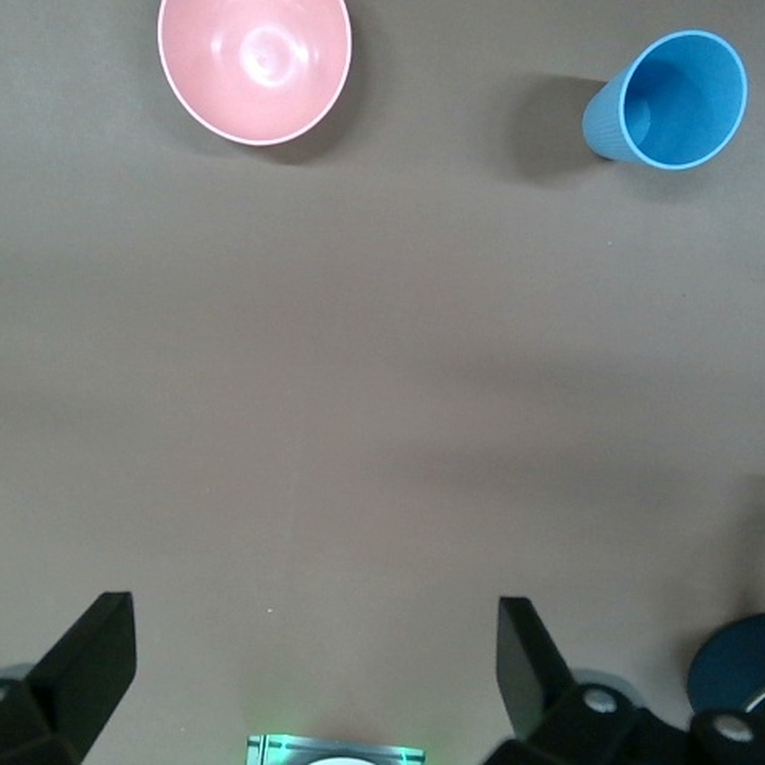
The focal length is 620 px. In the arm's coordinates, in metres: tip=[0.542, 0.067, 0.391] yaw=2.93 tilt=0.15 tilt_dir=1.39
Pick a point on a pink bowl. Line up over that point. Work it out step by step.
Pink bowl: at (257, 67)
Spot straight below the gripper: (343, 338)
Gap right in the picture ~ -0.062 m
Gap up in the picture ~ 0.215 m
Picture right, in the arm's axes = (cos(yaw), sin(yaw)) = (cos(2.93), sin(2.93)) = (-0.978, 0.210)
Picture up, in the arm's axes = (-sin(yaw), cos(yaw)) = (-0.210, -0.978)
Move = gap right * picture right + gap up * picture up = -0.062 * (-0.978, 0.210) + 0.215 * (-0.210, -0.978) = (0.015, -0.223) m
New position = tip + move = (0.542, 0.067) + (0.015, -0.223) = (0.557, -0.156) m
Distance to move = sqrt(0.015**2 + (-0.223)**2) = 0.224 m
Lined up before moving (within 0.02 m)? 0.224 >= 0.02, so no
